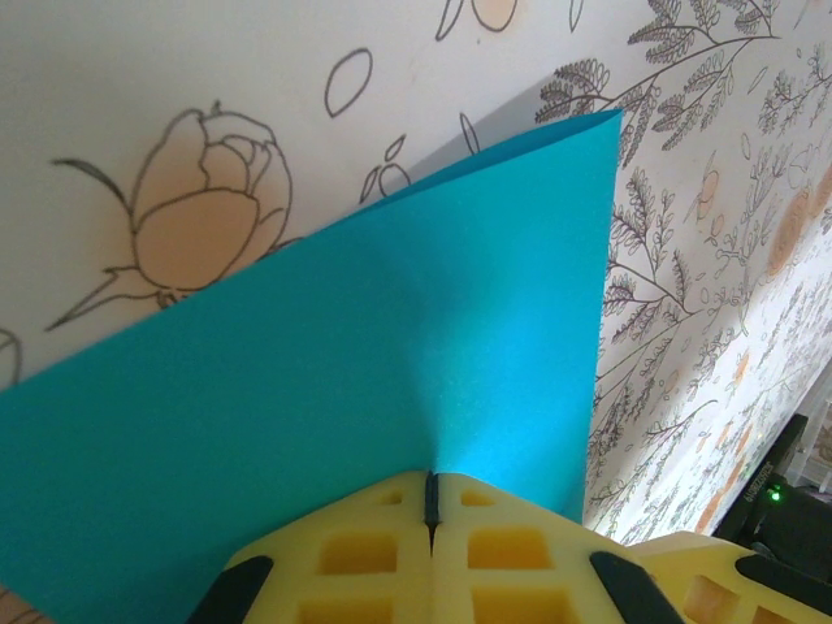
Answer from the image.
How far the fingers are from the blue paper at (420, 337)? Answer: 3.5cm
